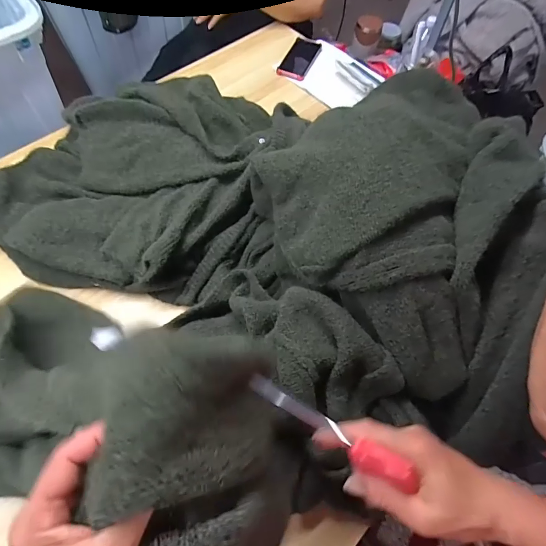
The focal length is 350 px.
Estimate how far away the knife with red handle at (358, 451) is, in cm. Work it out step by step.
Edge pixels: (250, 386), (419, 484)
True span across the view ≈ 15.0 cm
Span in pixels = √((419 - 250)² + (484 - 386)²) = 195 px
Depth = focal length · true span / span in pixels = 350 · 15.0 / 195 = 26.9 cm
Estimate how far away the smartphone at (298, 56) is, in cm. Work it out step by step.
Edge pixels: (310, 40), (287, 77)
True span across the view ≈ 12.3 cm
Span in pixels = √((310 - 287)² + (77 - 40)²) = 44 px
Depth = focal length · true span / span in pixels = 350 · 12.3 / 44 = 97.8 cm
